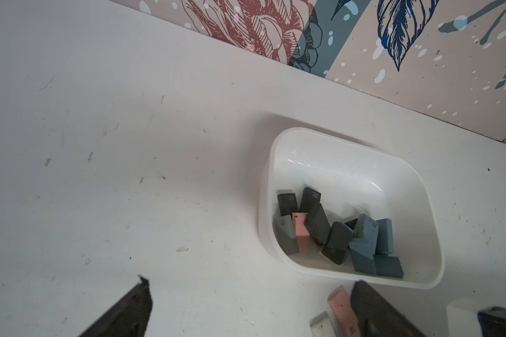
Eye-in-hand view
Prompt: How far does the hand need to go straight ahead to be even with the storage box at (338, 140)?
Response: 21 cm

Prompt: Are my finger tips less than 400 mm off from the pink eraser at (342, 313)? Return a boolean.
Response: true

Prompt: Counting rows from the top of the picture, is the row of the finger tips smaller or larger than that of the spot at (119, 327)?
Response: smaller

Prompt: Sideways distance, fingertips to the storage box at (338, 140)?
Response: 12 cm to the right

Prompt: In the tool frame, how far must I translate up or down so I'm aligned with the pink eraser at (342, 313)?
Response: 18 cm down

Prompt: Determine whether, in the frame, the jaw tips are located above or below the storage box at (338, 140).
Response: below

